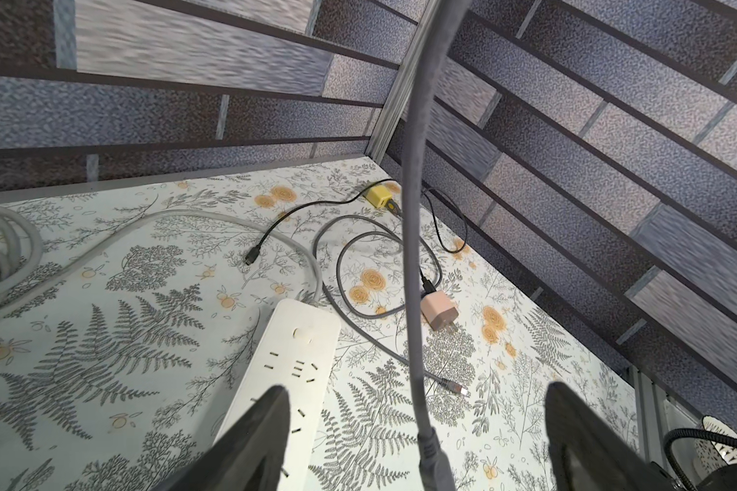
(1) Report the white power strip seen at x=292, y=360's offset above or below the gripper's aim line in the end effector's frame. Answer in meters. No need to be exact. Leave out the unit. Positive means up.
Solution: -0.17
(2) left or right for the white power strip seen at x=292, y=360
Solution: left
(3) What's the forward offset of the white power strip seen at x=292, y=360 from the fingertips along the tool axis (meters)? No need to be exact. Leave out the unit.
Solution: 0.16
